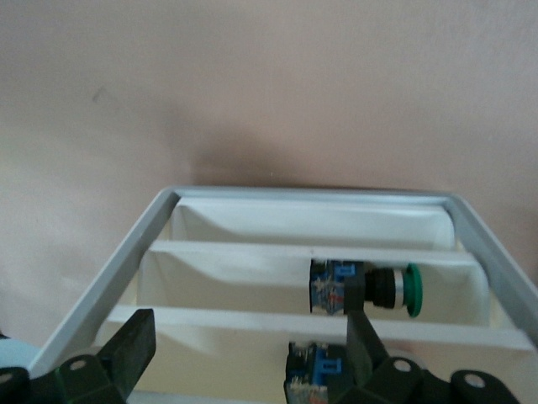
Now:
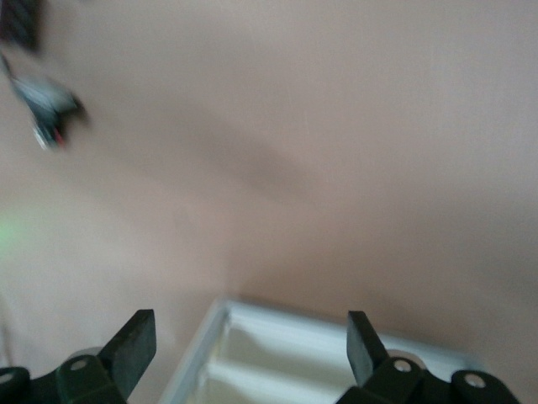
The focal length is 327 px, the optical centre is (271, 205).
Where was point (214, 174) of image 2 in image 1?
[115, 15]
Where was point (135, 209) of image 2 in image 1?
[41, 90]
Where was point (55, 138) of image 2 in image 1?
out of view
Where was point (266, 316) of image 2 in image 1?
[219, 189]
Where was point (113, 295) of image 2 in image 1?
[55, 208]
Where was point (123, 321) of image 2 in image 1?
[75, 237]
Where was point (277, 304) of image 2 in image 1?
[230, 174]
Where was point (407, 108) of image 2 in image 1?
out of view
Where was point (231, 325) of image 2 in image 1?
[180, 204]
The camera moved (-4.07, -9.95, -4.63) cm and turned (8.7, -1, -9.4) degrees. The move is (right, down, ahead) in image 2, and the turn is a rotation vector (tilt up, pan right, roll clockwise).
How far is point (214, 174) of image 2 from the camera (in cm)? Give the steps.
Match in image 1: (115, 15)
Lens distortion: small
Without the rotation = (115, 15) rotated by (-8.7, 1, 9.4) degrees = (160, 57)
Parallax in y = 57 - 174 = -117 px
Pixels from centre = 57 - 205 = -148 px
Depth = (focal length · move down - pixels from centre · move ahead) / parallax = (327 · (-9.95) - (-148) · (-4.63)) / (-117) = (-3253.65 - 685.24) / (-117) = -3938.89 / (-117) = 33.7 cm
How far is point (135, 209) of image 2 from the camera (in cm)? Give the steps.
Match in image 1: (41, 90)
Lens distortion: small
Without the rotation = (41, 90) rotated by (-8.7, 1, 9.4) degrees = (77, 111)
Parallax in y = 111 - 209 = -98 px
Pixels from centre = 111 - 205 = -94 px
Depth = (focal length · move down - pixels from centre · move ahead) / parallax = (327 · (-9.95) - (-94) · (-4.63)) / (-98) = (-3253.65 - 435.22) / (-98) = -3688.87 / (-98) = 37.6 cm
